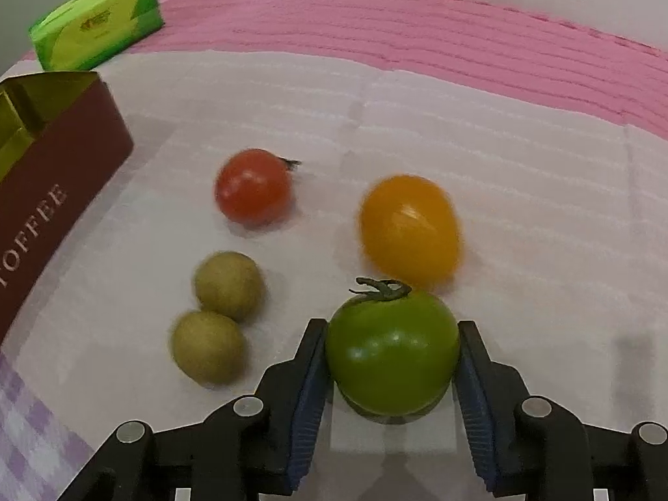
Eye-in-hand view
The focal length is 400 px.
Would the green tomato at (393, 342) make it through a 0.08 m-wide passage? Yes or no?
Answer: Yes.
Is it the green tomato at (393, 342) or the red tomato at (252, 187) that's closer to the camera?
Answer: green tomato
What's the depth to the orange fruit at (408, 222)? Use meters. A rough figure will do.
Answer: 0.12
How far does the green fruit at (227, 280) lie from the point of view of this shot? Use meters. A rough figure will do.
Answer: 0.12
